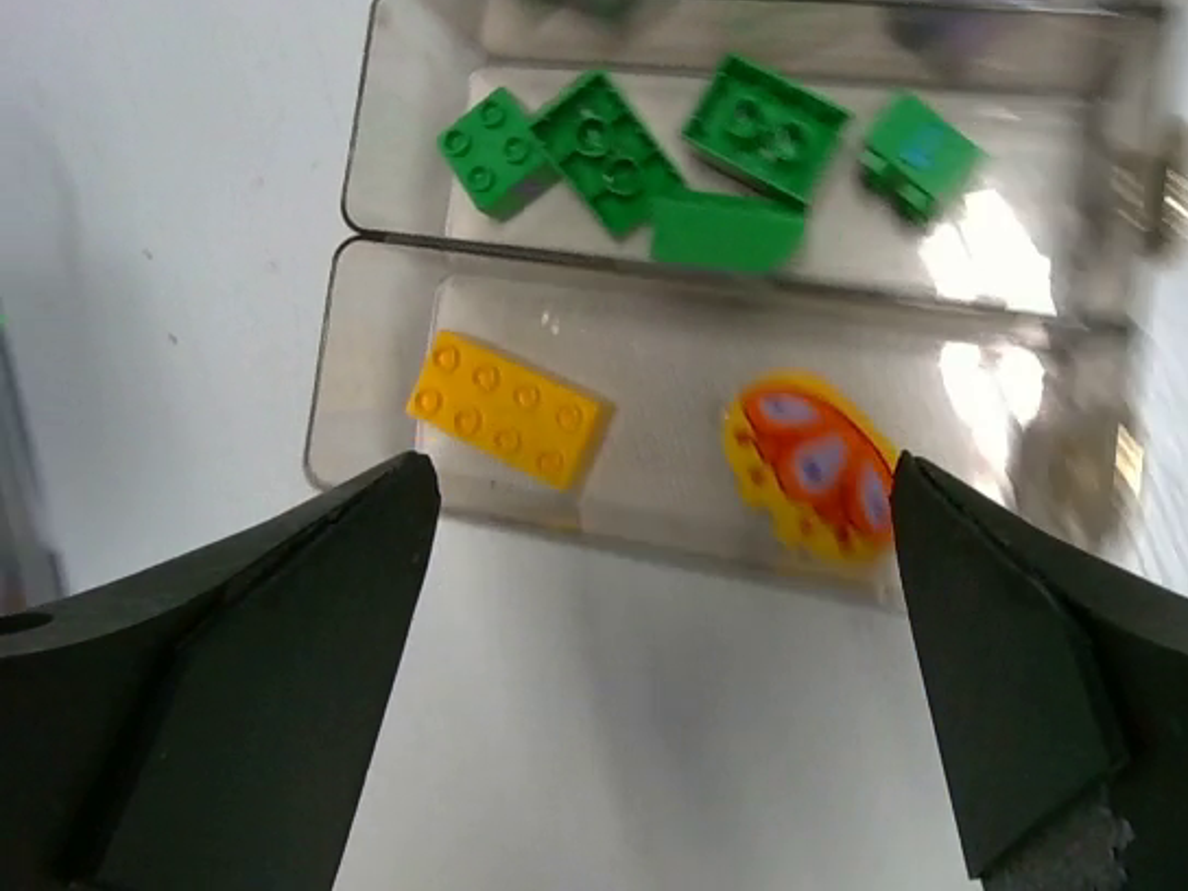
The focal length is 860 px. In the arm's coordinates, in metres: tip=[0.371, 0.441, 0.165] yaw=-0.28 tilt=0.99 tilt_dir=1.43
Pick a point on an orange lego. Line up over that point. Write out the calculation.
Orange lego: pixel (477, 394)
Where the gripper would land: (751, 466)
Gap right in the image ≈ -0.095 m
Gap up in the image ≈ 0.023 m
Image right, in the arm's axes = (cos(yaw), sin(yaw)) = (cos(-0.28), sin(-0.28)) = (0.961, -0.276)
Image up, in the arm's axes = (-sin(yaw), cos(yaw)) = (0.276, 0.961)
Move = gap right × image right + gap up × image up = -0.095 × (0.961, -0.276) + 0.023 × (0.276, 0.961) = (-0.085, 0.048) m
New position = tip + move = (0.371, 0.441) + (-0.085, 0.048) = (0.286, 0.489) m
Distance to move = √((-0.085)² + 0.048²) = 0.098 m
Lined up before the move (within 0.02 m)? 0.098 ≥ 0.02, so no
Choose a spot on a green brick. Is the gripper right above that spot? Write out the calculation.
Green brick: pixel (492, 149)
Where the gripper would land: (751, 466)
Gap right in the image ≈ -0.091 m
Gap up in the image ≈ 0.107 m
Image right, in the arm's axes = (cos(yaw), sin(yaw)) = (cos(-0.28), sin(-0.28)) = (0.961, -0.276)
Image up, in the arm's axes = (-sin(yaw), cos(yaw)) = (0.276, 0.961)
Move = gap right × image right + gap up × image up = -0.091 × (0.961, -0.276) + 0.107 × (0.276, 0.961) = (-0.058, 0.128) m
New position = tip + move = (0.371, 0.441) + (-0.058, 0.128) = (0.313, 0.569) m
Distance to move = √((-0.058)² + 0.128²) = 0.141 m
Lined up (within 0.02 m)? 0.141 ≥ 0.02, so no
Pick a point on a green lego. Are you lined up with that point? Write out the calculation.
Green lego: pixel (603, 149)
Where the gripper would land: (751, 466)
Gap right in the image ≈ -0.051 m
Gap up in the image ≈ 0.104 m
Image right, in the arm's axes = (cos(yaw), sin(yaw)) = (cos(-0.28), sin(-0.28)) = (0.961, -0.276)
Image up, in the arm's axes = (-sin(yaw), cos(yaw)) = (0.276, 0.961)
Move = gap right × image right + gap up × image up = -0.051 × (0.961, -0.276) + 0.104 × (0.276, 0.961) = (-0.020, 0.114) m
New position = tip + move = (0.371, 0.441) + (-0.020, 0.114) = (0.351, 0.555) m
Distance to move = √((-0.020)² + 0.114²) = 0.116 m
Lined up (within 0.02 m)? 0.116 ≥ 0.02, so no
